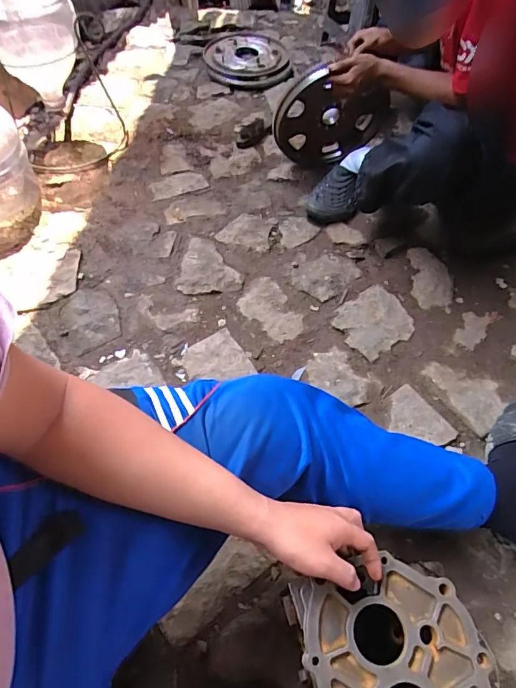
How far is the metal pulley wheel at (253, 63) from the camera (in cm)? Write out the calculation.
Opposite edges: (202, 58), (289, 59)
Physical size ≈ 32.0 cm
Apparent size = √((289 - 202)² + (59 - 58)²) = 87 px
Focal length ≈ 450 px
Depth = focal length · physical size / apparent size = 450 · 32.0 / 87 = 165.5 cm
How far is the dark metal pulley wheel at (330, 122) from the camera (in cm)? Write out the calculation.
Opposite edges: (282, 97), (374, 137)
Physical size ≈ 27.8 cm
Apparent size = √((374 - 282)² + (137 - 97)²) = 100 px
Depth = focal length · physical size / apparent size = 450 · 27.8 / 100 = 125.1 cm
